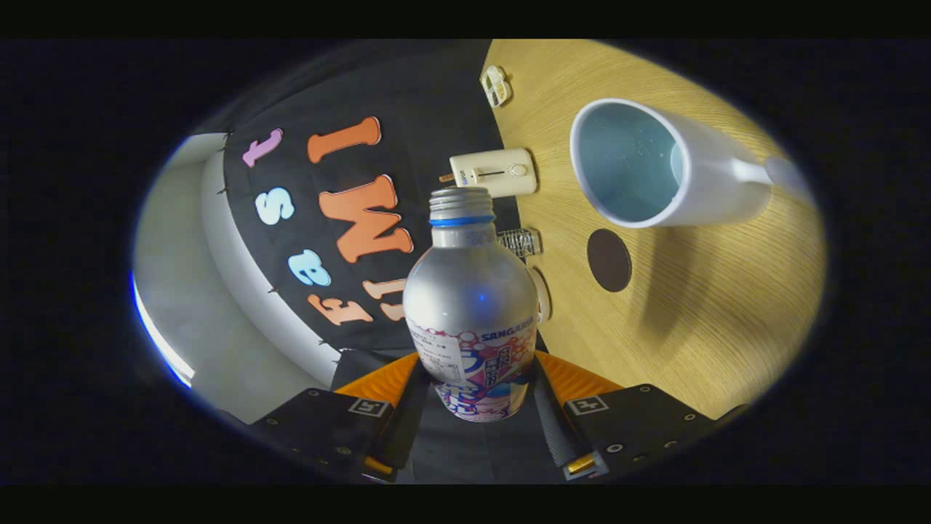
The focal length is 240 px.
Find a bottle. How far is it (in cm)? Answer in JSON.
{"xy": [470, 292], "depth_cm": 8.8}
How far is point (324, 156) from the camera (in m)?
0.611
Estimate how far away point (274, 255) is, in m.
0.835
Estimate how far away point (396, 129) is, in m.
0.605
